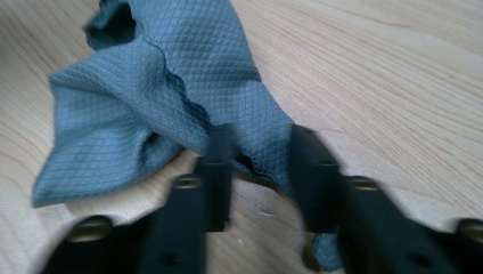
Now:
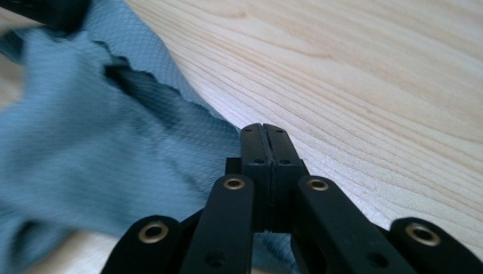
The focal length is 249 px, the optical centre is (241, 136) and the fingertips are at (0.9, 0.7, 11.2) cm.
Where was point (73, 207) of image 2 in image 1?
[186, 128]
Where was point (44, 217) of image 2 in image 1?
[164, 133]
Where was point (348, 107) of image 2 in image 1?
[429, 72]
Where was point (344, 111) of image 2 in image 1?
[425, 74]
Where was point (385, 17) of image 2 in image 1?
out of view
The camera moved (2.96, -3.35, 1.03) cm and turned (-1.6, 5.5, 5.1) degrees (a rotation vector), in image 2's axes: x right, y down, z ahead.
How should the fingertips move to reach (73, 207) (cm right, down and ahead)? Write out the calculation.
In image 1: (186, 128)
Lens distortion: small
With the camera's turn undone = (186, 128) rotated by (1.6, -5.5, -5.1) degrees = (159, 127)
Shift in x = 159 − 73 = 86 px
Pixels from centre = 159 − 241 = -82 px
Depth = (focal length × move right − pixels from centre × move ahead) / shift = (249 × 2.96 − (-82) × 1.03) / 86 = (737.04 − (-84.46)) / 86 = 821.5 / 86 = 9.6 cm
Right of the camera = (x − centre x) × depth / focal length = (73 − 241) × 9.6 / 249 = -6.5 cm
Down from the camera = (y − centre y) × depth / focal length = (207 − 136) × 9.6 / 249 = 2.7 cm
From the fingertips = (right, down, depth) − fingertips = (-6.5, 2.7, 9.6) − (0.9, 0.7, 11.2) = (-7.4, 2.0, -1.6) cm
Between the fingers? no
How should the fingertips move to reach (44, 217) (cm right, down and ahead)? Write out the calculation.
In image 1: (164, 133)
Lens distortion: small
With the camera's turn undone = (164, 133) rotated by (1.6, -5.5, -5.1) degrees = (137, 134)
Shift in x = 137 − 44 = 93 px
Pixels from centre = 137 − 241 = -104 px
Depth = (focal length × move right − pixels from centre × move ahead) / shift = (249 × 2.96 − (-104) × 1.03) / 93 = (737.04 − (-107.12)) / 93 = 844.16 / 93 = 9.1 cm
Right of the camera = (x − centre x) × depth / focal length = (44 − 241) × 9.1 / 249 = -7.2 cm
Down from the camera = (y − centre y) × depth / focal length = (217 − 136) × 9.1 / 249 = 3.0 cm
From the fingertips = (right, down, depth) − fingertips = (-7.2, 3.0, 9.1) − (0.9, 0.7, 11.2) = (-8.1, 2.3, -2.1) cm
Between the fingers? no
